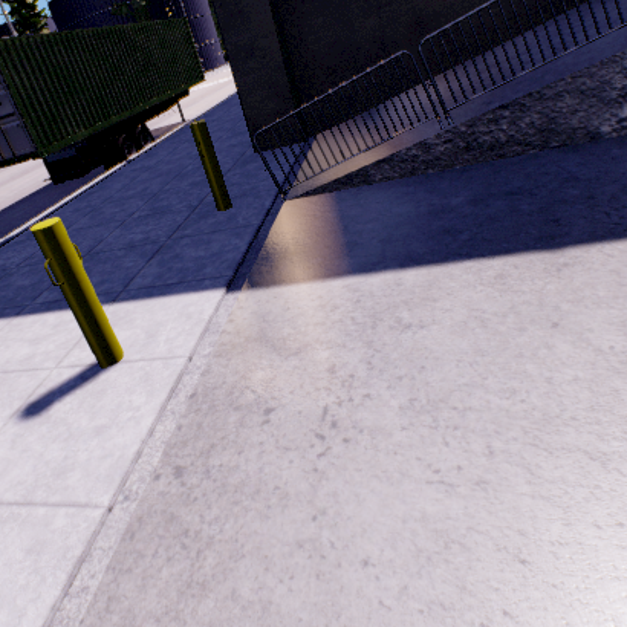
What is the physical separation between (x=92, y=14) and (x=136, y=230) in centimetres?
5574

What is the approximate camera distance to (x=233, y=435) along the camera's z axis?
9.38ft

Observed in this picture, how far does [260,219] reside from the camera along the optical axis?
18.8 feet

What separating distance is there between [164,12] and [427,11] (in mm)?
53393

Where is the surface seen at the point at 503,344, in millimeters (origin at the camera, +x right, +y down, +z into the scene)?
(1074, 165, 3053)

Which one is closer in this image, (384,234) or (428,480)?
(428,480)

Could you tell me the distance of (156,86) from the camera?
14625mm

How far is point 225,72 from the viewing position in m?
44.5

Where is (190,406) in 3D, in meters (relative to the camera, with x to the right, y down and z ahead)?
(-0.81, 0.59, 3.15)

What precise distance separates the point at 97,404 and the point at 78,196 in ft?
26.0

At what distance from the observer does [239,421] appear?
9.66ft

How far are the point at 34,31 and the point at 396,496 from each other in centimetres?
6737

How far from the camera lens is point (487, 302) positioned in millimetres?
3442

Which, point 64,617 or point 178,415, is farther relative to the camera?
point 178,415

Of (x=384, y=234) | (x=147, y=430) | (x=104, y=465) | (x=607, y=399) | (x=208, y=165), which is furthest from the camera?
(x=208, y=165)

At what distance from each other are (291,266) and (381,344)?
155cm

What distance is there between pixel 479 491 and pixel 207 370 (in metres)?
1.88

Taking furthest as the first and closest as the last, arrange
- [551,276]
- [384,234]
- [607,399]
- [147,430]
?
[384,234]
[551,276]
[147,430]
[607,399]

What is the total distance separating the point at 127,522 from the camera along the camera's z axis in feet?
8.15

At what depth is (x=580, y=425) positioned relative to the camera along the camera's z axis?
249 cm

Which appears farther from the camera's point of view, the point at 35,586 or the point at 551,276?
the point at 551,276

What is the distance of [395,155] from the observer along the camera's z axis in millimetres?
5753

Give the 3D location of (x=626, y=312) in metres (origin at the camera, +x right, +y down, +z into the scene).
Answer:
(1.74, -0.03, 3.08)
